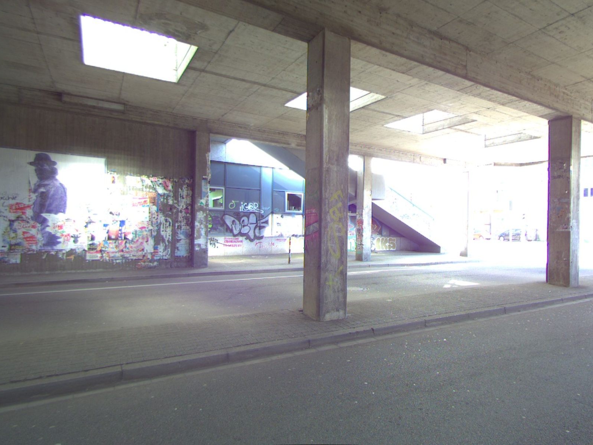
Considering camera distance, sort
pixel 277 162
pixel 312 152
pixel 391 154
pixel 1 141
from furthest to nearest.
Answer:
pixel 277 162 → pixel 391 154 → pixel 1 141 → pixel 312 152

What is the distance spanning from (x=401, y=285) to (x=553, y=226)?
162 inches

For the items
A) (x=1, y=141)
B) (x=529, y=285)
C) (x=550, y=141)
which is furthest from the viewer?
(x=1, y=141)

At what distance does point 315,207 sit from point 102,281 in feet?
23.0

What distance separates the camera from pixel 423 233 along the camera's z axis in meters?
20.0

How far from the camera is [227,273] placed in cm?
1123

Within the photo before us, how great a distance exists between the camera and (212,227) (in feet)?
53.9

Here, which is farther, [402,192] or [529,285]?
[402,192]

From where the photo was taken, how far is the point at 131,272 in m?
10.9

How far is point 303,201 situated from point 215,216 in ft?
38.1

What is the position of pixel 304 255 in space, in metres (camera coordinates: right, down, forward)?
(0.12, 0.48, 5.48)

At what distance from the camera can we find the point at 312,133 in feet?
17.7

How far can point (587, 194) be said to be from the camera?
41.0 metres

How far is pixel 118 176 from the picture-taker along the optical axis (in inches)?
457

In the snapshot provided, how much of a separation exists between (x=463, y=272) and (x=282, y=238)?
9.00 metres

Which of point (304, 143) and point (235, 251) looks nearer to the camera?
point (304, 143)

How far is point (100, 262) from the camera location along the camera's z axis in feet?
37.4

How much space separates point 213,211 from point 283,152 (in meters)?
4.10

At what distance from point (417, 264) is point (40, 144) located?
1321cm

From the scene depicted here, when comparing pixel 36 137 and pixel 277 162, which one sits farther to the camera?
pixel 277 162

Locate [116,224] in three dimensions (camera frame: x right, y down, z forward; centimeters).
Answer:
(-547, 7, 1157)

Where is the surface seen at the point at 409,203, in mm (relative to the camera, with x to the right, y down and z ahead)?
(6178, -981, 19483)

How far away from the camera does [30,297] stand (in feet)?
24.8
